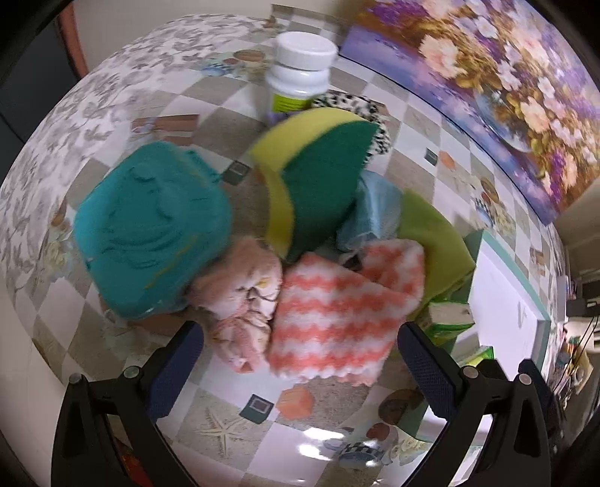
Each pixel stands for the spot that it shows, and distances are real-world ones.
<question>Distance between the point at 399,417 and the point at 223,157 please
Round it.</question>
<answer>0.30 m.</answer>
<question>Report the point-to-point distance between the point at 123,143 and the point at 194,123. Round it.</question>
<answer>0.09 m.</answer>
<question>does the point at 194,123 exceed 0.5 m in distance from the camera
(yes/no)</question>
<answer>No.</answer>
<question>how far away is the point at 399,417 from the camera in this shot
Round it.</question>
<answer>0.16 m.</answer>
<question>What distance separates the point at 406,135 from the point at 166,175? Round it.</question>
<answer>0.28 m.</answer>
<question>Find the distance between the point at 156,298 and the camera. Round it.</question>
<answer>0.09 m.</answer>
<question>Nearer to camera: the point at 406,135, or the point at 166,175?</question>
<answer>The point at 166,175.</answer>
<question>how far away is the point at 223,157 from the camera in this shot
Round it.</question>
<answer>0.19 m.</answer>
